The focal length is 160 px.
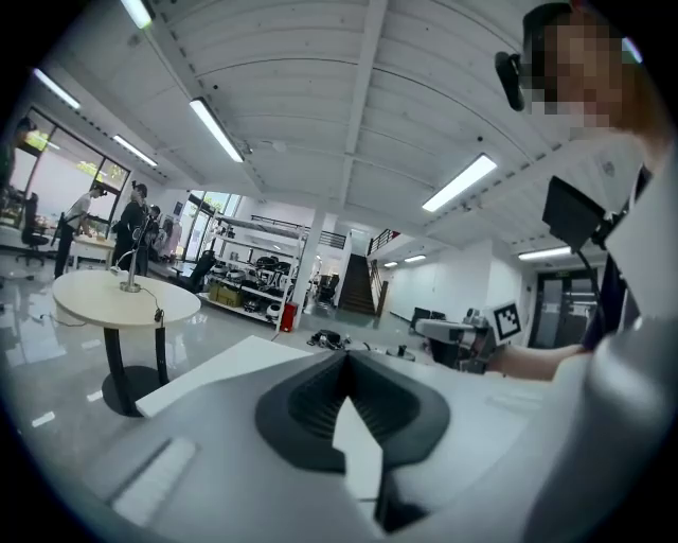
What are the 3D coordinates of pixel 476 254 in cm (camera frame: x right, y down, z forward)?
(299.7, -38.9, 296.5)

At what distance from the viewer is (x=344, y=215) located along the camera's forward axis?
10.852ft

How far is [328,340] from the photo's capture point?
256.9cm

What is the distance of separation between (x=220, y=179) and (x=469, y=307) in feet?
21.09

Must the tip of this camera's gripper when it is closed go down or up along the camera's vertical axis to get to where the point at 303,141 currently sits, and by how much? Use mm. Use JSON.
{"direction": "up", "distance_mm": 1829}

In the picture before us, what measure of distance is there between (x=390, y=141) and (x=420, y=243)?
10.680 feet

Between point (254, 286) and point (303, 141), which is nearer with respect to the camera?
point (303, 141)

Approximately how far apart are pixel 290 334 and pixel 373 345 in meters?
1.77

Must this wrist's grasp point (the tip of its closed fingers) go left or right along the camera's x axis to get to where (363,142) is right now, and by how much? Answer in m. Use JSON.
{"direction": "right", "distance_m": 0.253}

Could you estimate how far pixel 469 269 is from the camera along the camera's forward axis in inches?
121.72

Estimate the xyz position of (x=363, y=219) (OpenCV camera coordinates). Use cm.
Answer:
(45.6, -113.0, 333.0)

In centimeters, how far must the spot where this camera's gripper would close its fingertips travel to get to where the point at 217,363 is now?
58.4

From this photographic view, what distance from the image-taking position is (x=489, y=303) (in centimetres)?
243.4

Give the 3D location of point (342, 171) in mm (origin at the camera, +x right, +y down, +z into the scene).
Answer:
(-1, -1611, 2321)

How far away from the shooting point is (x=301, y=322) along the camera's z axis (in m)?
3.30

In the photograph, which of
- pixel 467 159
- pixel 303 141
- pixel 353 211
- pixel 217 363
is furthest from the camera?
pixel 353 211

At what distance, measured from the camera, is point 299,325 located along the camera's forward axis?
10.622ft

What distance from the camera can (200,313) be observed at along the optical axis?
7.240 ft

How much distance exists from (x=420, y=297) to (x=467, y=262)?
1.94m

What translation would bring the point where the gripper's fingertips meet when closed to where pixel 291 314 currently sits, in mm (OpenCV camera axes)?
(-920, 722, 2621)

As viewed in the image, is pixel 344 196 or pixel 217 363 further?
pixel 344 196

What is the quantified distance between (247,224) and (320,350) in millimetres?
2775

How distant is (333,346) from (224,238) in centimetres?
292.3

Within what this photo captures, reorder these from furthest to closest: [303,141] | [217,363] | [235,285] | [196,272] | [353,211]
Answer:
[353,211] > [235,285] > [196,272] > [303,141] > [217,363]

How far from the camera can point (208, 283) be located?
2866mm

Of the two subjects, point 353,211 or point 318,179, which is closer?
point 318,179

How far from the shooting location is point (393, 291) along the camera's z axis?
250.66 inches
